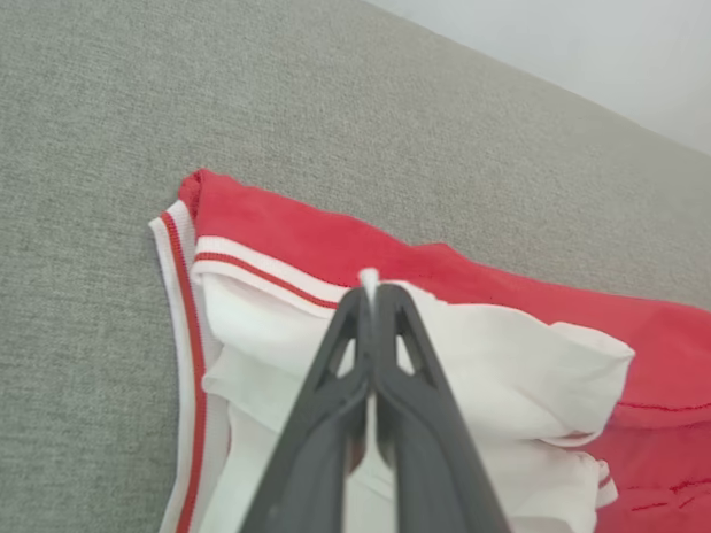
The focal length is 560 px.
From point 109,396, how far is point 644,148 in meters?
0.485

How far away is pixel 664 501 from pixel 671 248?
0.197 m

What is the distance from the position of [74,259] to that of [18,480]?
0.225 feet

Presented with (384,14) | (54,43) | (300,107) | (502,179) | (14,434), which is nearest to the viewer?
(14,434)

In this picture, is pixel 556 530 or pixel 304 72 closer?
pixel 556 530

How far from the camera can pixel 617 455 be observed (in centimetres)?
23.5

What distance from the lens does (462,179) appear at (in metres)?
0.301

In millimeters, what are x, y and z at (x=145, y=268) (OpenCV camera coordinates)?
(-70, 1, 187)

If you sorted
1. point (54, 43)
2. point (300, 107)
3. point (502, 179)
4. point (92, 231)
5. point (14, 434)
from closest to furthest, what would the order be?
point (14, 434)
point (92, 231)
point (54, 43)
point (300, 107)
point (502, 179)

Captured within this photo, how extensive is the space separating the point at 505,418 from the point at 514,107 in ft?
0.948

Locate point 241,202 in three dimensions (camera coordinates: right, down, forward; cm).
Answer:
(-4.1, -2.3, 20.3)

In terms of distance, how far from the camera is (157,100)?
231 millimetres

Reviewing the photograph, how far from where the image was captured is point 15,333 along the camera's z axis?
159mm

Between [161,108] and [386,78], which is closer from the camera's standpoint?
[161,108]

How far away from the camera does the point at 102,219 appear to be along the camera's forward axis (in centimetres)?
18.9

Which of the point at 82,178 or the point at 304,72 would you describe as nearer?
the point at 82,178

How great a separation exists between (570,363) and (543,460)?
0.037 m

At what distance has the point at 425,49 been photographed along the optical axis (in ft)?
1.289

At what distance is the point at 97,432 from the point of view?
155 millimetres

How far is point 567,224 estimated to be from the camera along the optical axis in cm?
32.5

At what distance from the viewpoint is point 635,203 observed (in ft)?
1.290

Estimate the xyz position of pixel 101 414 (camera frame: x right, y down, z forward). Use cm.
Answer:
(-7.3, 4.2, 15.8)

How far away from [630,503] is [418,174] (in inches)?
7.09
